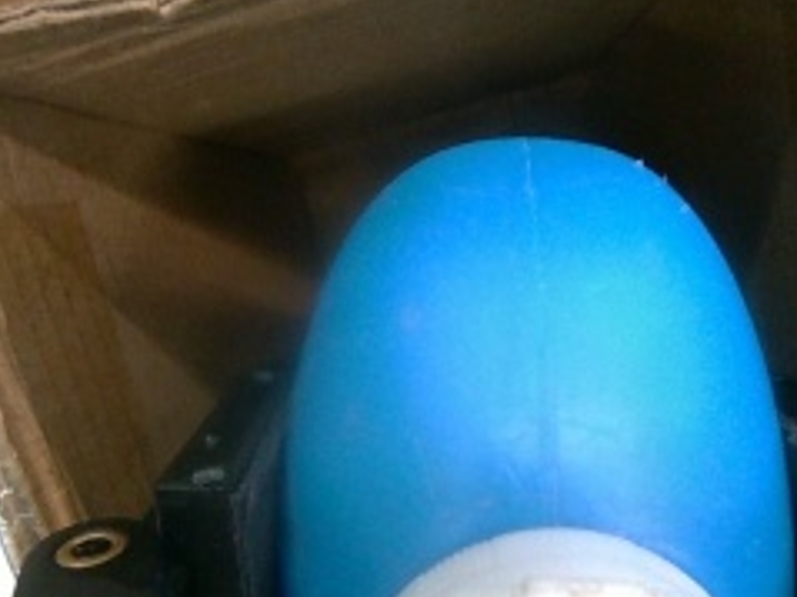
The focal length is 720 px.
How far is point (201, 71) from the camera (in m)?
0.09
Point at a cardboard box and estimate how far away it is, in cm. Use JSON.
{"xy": [141, 85], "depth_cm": 9.1}
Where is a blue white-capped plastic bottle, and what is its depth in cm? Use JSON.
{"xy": [535, 501], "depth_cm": 6.9}
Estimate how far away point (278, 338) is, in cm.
17.0
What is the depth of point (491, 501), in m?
0.07
